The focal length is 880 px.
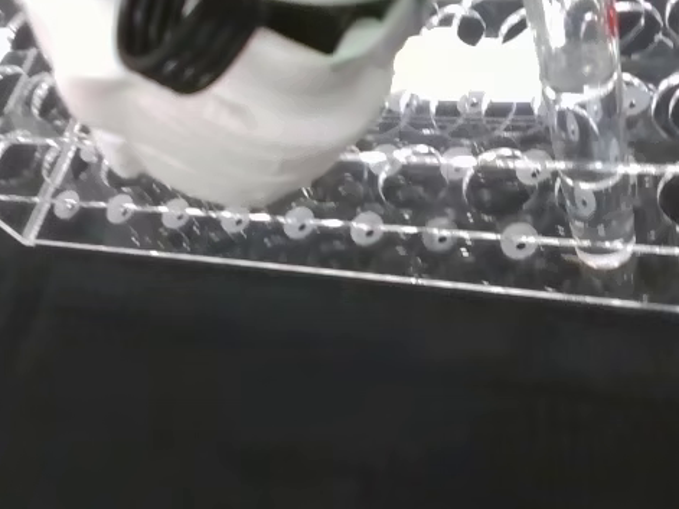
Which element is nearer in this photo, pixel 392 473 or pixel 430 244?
pixel 392 473

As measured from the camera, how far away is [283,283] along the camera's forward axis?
0.903 feet

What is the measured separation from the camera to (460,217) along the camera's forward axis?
0.26 m

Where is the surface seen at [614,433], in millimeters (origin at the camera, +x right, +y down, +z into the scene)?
(69, 45, 223)

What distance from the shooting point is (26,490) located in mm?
269

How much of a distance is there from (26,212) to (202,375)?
10.5cm

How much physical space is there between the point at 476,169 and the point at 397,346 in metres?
0.06

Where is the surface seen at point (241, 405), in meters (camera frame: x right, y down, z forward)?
(-0.029, 0.045, 0.260)

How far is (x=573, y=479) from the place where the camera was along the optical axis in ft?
0.73

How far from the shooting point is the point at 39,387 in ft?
0.94

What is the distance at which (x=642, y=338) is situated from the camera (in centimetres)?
23.3

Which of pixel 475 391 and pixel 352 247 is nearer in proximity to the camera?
pixel 475 391

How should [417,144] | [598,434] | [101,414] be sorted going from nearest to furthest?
[598,434]
[417,144]
[101,414]

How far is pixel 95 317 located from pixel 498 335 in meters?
0.13

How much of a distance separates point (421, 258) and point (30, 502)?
0.14m

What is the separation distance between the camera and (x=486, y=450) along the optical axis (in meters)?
0.23

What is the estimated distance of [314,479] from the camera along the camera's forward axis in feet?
0.79

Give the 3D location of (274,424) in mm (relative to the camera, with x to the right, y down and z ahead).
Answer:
(-19, 49, 254)

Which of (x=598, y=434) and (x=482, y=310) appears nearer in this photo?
(x=598, y=434)

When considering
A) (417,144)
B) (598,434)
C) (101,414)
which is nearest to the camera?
(598,434)

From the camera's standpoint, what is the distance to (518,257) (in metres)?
0.25

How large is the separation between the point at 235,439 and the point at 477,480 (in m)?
0.07

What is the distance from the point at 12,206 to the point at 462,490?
198mm
